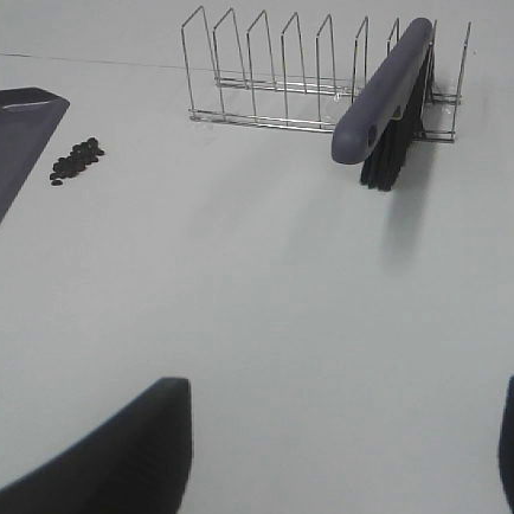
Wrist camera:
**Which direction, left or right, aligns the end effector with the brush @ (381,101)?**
Right.

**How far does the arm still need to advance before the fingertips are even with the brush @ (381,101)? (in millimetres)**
370 mm.

